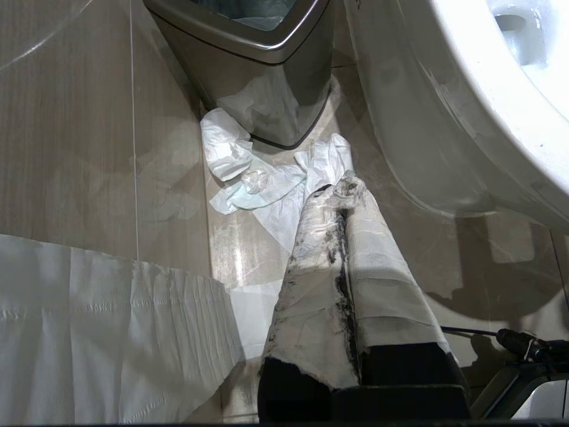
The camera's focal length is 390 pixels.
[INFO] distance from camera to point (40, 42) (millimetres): 361
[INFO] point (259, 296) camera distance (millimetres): 705
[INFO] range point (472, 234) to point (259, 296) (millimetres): 406
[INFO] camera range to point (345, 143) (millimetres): 724
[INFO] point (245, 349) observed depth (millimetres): 688
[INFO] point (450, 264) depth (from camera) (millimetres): 680
